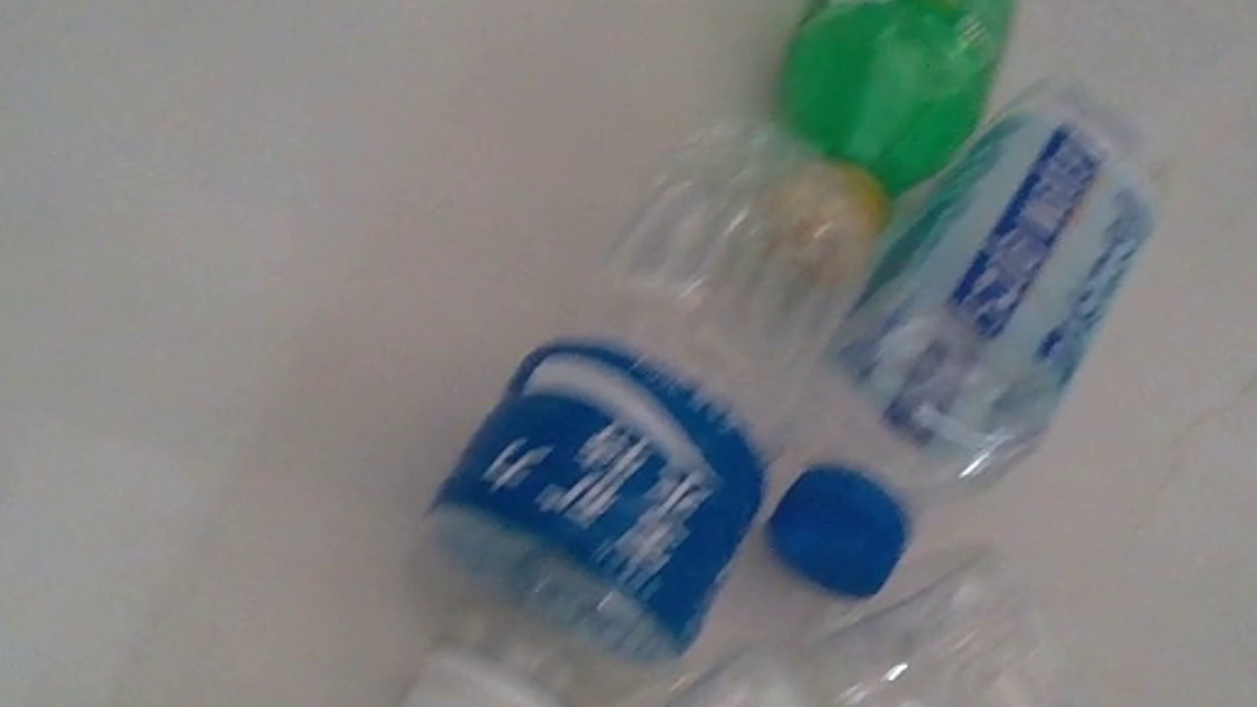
If you cropped inward from the right edge of this photo, which would be cut off first, the white-capped bottle seen at [593, 512] or the blue cap seen at [837, 524]?
the blue cap

Turn the picture a full 360 degrees. Is the blue cap seen at [837, 524] now to the right or left of the white-capped bottle seen at [593, 512]?
right

